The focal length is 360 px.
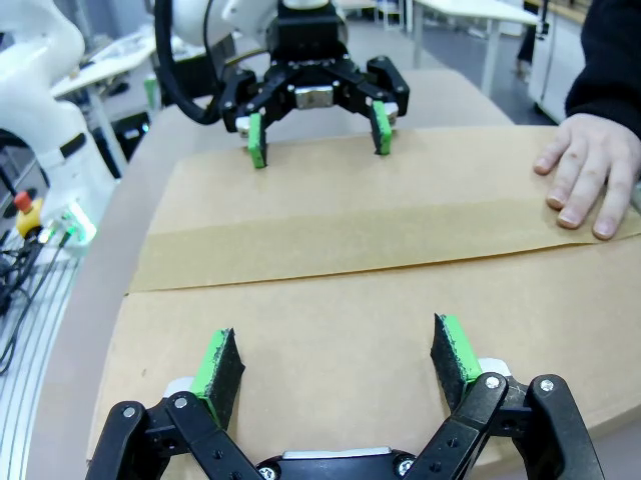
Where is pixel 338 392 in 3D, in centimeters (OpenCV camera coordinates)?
(0.7, 5.5, 13.5)

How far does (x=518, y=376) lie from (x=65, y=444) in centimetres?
32.6

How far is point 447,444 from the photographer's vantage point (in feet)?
0.235

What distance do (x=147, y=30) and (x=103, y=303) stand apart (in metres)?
2.056

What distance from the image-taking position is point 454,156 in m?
0.246

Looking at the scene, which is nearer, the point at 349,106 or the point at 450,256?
the point at 450,256

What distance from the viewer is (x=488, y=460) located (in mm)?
109

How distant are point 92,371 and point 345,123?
1.477 ft

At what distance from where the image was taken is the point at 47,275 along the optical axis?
0.547 m

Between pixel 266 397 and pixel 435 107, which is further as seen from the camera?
pixel 435 107

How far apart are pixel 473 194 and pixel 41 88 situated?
0.583 meters

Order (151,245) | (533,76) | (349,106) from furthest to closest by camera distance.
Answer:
(533,76)
(349,106)
(151,245)

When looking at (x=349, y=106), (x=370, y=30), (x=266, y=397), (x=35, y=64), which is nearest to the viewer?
(x=266, y=397)

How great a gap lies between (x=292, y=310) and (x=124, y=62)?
1.607 meters

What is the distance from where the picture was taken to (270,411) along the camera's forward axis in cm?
13.1

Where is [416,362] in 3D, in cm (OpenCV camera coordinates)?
(3.9, 4.6, 14.1)

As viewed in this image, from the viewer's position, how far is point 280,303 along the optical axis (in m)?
0.173

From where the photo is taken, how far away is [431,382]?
13.4 cm

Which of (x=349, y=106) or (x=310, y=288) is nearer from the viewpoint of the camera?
(x=310, y=288)

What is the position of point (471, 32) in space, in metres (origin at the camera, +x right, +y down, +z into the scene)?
(1.907, -2.767, 3.781)

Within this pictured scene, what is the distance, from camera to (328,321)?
163 millimetres

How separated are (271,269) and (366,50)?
3.478m

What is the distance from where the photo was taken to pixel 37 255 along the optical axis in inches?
22.11
